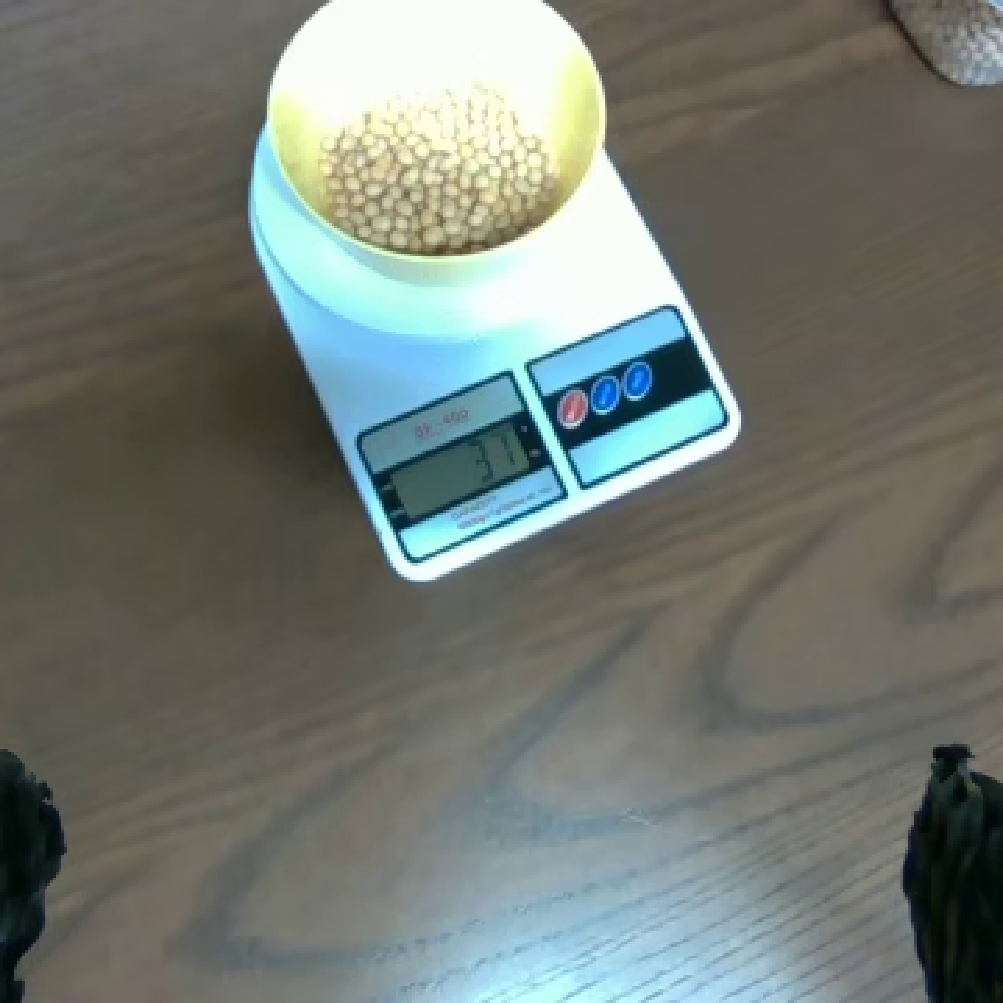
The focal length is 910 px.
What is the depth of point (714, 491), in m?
0.371
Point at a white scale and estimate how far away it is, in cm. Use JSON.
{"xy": [525, 394], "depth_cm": 35.8}
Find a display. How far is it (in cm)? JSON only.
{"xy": [480, 461], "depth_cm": 35.3}
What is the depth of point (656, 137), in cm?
41.2
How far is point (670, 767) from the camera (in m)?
0.344
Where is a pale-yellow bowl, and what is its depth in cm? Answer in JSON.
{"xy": [377, 51], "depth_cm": 34.1}
